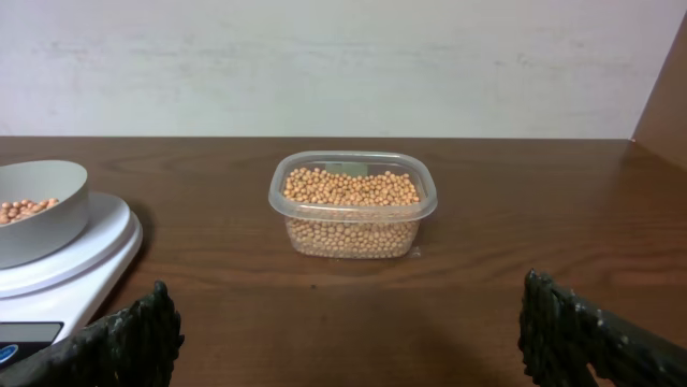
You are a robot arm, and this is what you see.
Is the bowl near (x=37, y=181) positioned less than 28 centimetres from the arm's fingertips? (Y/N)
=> N
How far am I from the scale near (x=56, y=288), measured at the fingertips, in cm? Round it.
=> 31 centimetres
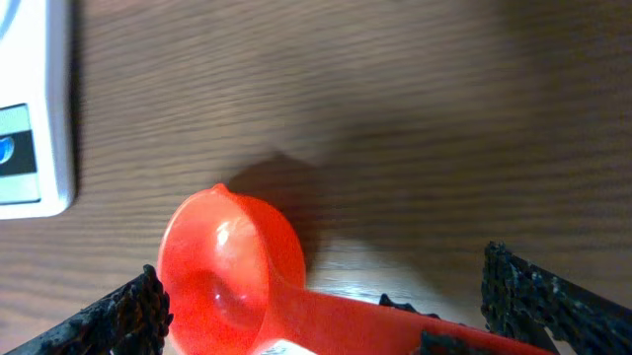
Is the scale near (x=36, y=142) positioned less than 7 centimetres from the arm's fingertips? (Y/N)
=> N
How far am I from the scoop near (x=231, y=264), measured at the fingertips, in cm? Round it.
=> 6 centimetres
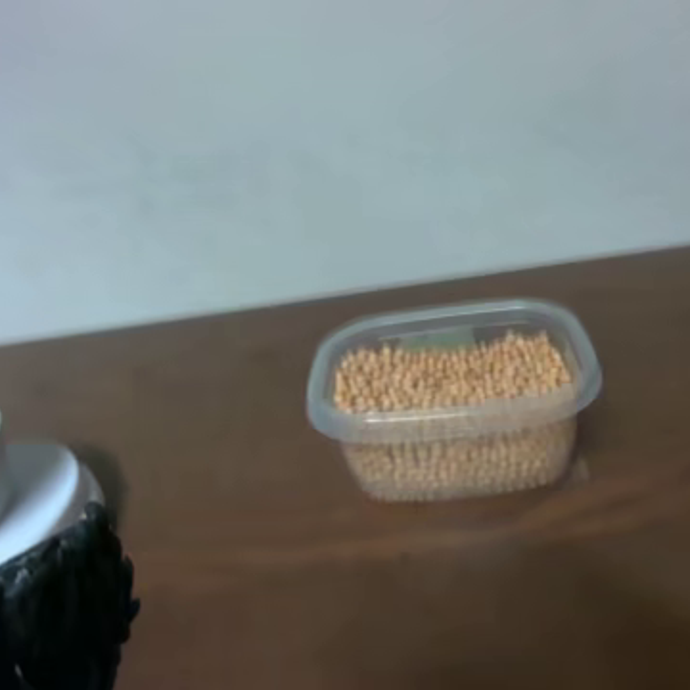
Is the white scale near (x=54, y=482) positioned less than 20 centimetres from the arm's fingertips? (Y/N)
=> N
